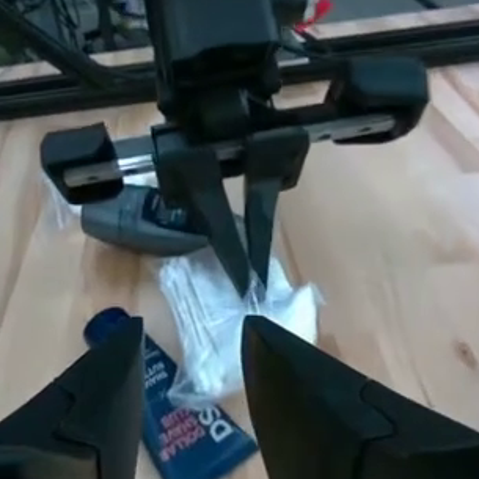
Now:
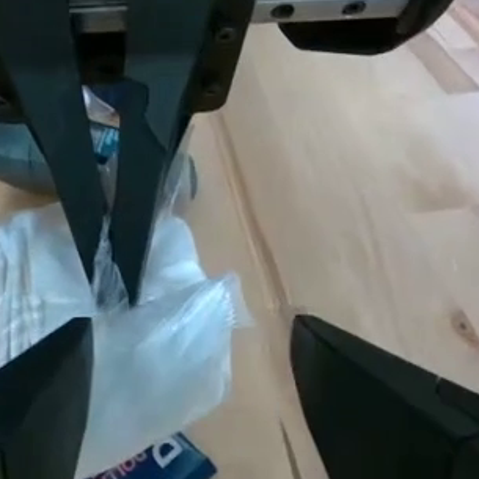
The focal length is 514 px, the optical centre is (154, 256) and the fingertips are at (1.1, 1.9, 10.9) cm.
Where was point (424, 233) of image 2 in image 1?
[437, 282]
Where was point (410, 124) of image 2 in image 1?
[431, 198]
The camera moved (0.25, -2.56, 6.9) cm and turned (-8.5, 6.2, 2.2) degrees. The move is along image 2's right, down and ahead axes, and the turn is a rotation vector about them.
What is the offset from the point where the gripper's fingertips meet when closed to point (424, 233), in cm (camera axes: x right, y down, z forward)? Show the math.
In image 1: (437, 282)
Lens distortion: small
With the camera's turn undone = (437, 282) rotated by (8.5, -6.2, -2.2) degrees = (369, 197)
Parallax in x = 369 − 424 = -55 px
Pixels from centre = 369 − 154 = 215 px
Depth = (focal length × move right − pixels from centre × move ahead) ÷ parallax = (514 × 0.25 − 215 × 6.9) ÷ (-55) = (128.5 − 1483.5) ÷ (-55) = -1355 ÷ (-55) = 24.6 cm
Right of the camera = (x − centre x) × depth ÷ focal length = (424 − 154) × 24.6 ÷ 514 = 12.9 cm
Down from the camera = (y − centre y) × depth ÷ focal length = (233 − 256) × 24.6 ÷ 514 = -1.1 cm
Offset = (right, down, depth) − fingertips = (12.9, -1.1, 24.6) − (1.1, 1.9, 10.9) = (11.8, -3.0, 13.7) cm
Between the fingers? no
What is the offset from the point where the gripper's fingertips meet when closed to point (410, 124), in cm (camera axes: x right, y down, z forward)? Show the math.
In image 1: (431, 198)
Lens distortion: small
With the camera's turn undone = (431, 198) rotated by (8.5, -6.2, -2.2) degrees = (366, 114)
Parallax in x = 366 − 410 = -44 px
Pixels from centre = 366 − 154 = 212 px
Depth = (focal length × move right − pixels from centre × move ahead) ÷ parallax = (514 × 0.25 − 212 × 6.9) ÷ (-44) = (128.5 − 1462.8) ÷ (-44) = -1334.3 ÷ (-44) = 30.3 cm
Right of the camera ≈ 15.3 cm
Down from the camera ≈ -7.8 cm
Offset = (right, down, depth) − fingertips = (15.3, -7.8, 30.3) − (1.1, 1.9, 10.9) = (14.2, -9.7, 19.4) cm
Between the fingers? no
